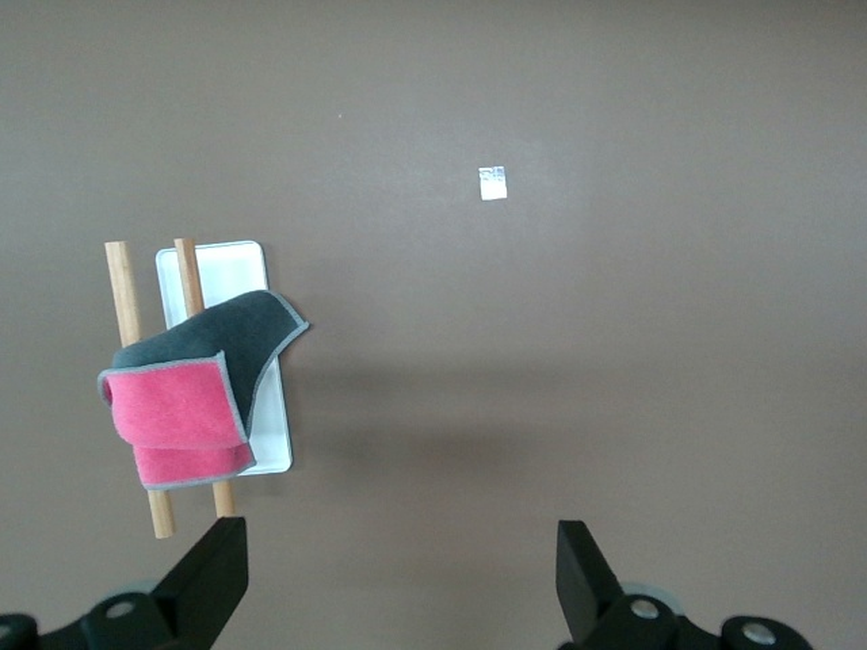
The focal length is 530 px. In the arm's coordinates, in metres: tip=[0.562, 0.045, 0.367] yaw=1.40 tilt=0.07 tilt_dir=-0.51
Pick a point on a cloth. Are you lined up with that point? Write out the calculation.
Cloth: pixel (179, 389)
Spot straight below the gripper: (436, 334)
Offset right in the picture ≈ -0.197 m
Offset up in the picture ≈ -0.018 m
Picture right, in the arm's axes = (cos(yaw), sin(yaw)) = (cos(1.40), sin(1.40)) = (0.170, 0.985)
Picture up, in the arm's axes = (-sin(yaw), cos(yaw)) = (-0.985, 0.170)
Move = offset right × picture right + offset up × picture up = -0.197 × (0.170, 0.985) + (-0.018) × (-0.985, 0.170) = (-0.016, -0.197) m
Goal = tip + move = (0.562, 0.045) + (-0.016, -0.197) = (0.546, -0.152) m
Distance to move = √((-0.016)² + (-0.197)²) = 0.198 m
Lined up (within 0.02 m)? 0.198 ≥ 0.02, so no
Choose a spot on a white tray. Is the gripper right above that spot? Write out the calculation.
White tray: pixel (230, 267)
Spot straight below the gripper: (436, 334)
Offset right in the picture ≈ -0.203 m
Offset up in the picture ≈ 0.072 m
Picture right, in the arm's axes = (cos(yaw), sin(yaw)) = (cos(1.40), sin(1.40)) = (0.170, 0.985)
Picture up, in the arm's axes = (-sin(yaw), cos(yaw)) = (-0.985, 0.170)
Move = offset right × picture right + offset up × picture up = -0.203 × (0.170, 0.985) + 0.072 × (-0.985, 0.170) = (-0.105, -0.188) m
Goal = tip + move = (0.562, 0.045) + (-0.105, -0.188) = (0.457, -0.143) m
Distance to move = √((-0.105)² + (-0.188)²) = 0.215 m
Lined up (within 0.02 m)? 0.215 ≥ 0.02, so no
